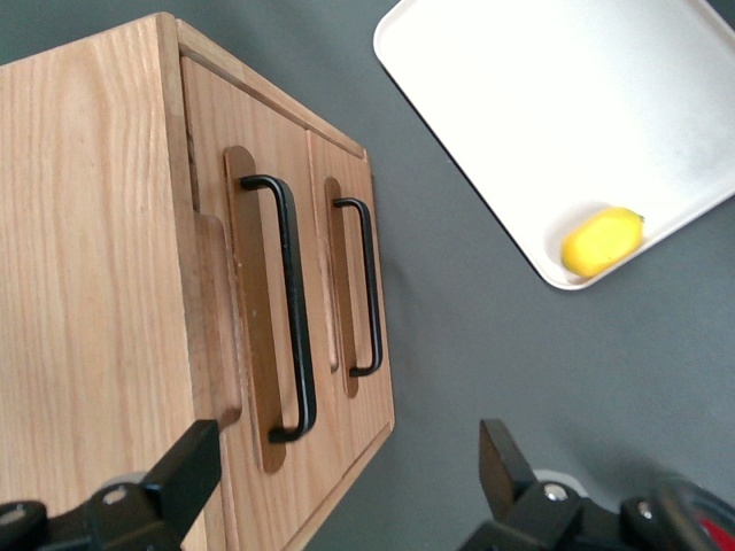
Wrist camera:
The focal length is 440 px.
[request] What is the longest dimension of the yellow fruit near (611, 234) in millimeters? Format: JSON
[reply] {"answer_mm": 82}
[request] Width across the yellow fruit near (611, 234), please. Report lengths in millimeters. Format: JSON
[reply] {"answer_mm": 47}
